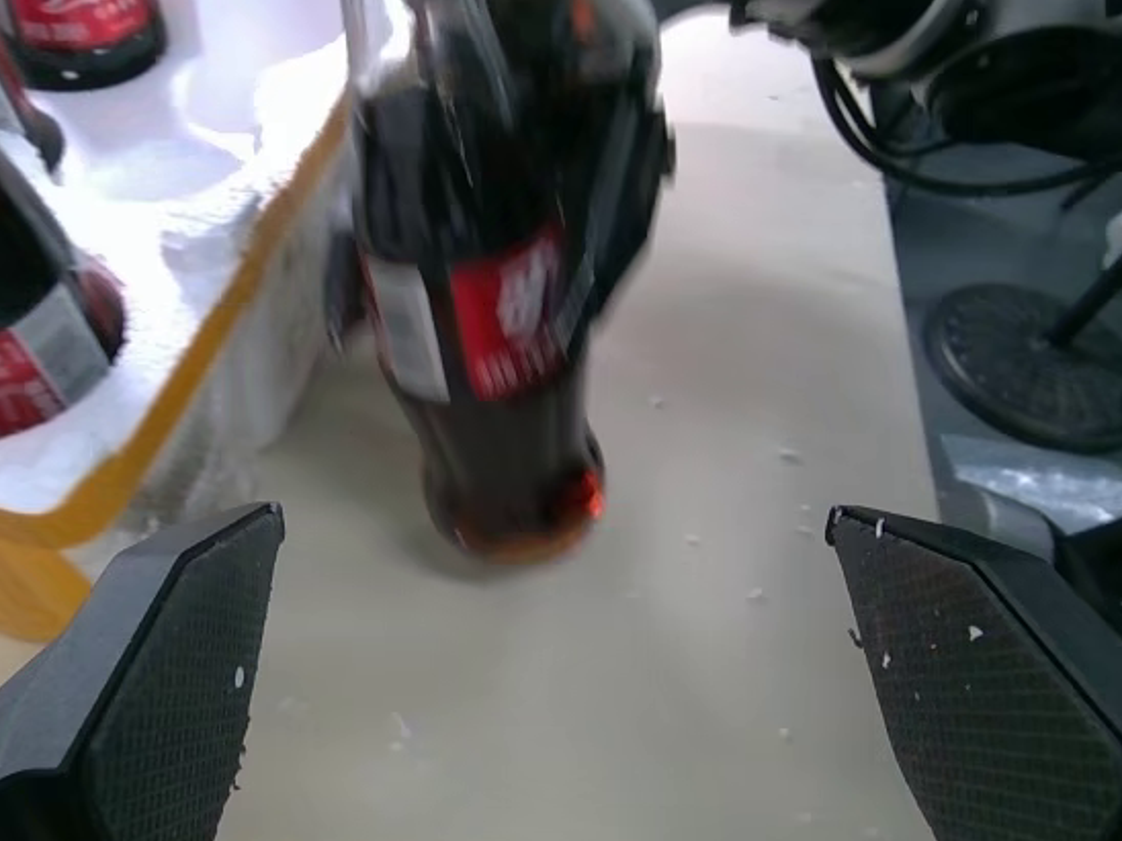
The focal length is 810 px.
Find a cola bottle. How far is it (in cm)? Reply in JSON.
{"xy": [457, 211], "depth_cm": 15.7}
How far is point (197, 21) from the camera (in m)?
0.301
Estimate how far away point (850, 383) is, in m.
0.331
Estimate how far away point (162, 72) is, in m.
0.298
